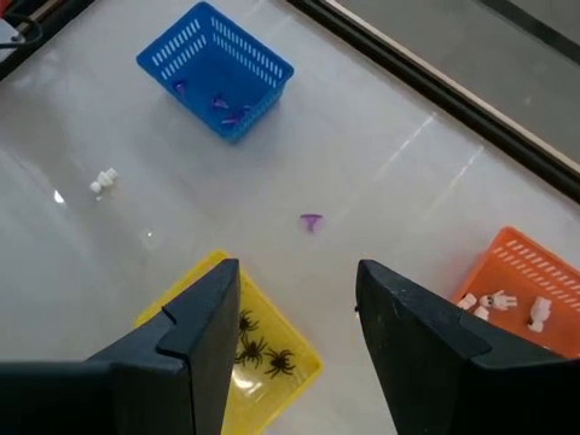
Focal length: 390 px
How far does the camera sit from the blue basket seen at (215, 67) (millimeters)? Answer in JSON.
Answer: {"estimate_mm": 499}
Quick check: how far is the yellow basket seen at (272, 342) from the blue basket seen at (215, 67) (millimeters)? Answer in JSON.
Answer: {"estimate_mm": 345}
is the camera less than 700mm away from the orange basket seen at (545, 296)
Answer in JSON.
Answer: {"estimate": true}
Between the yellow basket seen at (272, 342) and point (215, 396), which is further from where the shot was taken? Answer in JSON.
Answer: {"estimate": "yellow basket seen at (272, 342)"}
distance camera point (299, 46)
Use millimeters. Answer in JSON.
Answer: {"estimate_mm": 514}
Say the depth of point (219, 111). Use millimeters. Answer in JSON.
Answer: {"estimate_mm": 482}
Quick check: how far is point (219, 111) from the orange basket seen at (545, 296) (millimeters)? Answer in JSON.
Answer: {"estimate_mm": 421}
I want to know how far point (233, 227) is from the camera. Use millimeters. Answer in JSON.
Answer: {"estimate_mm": 448}
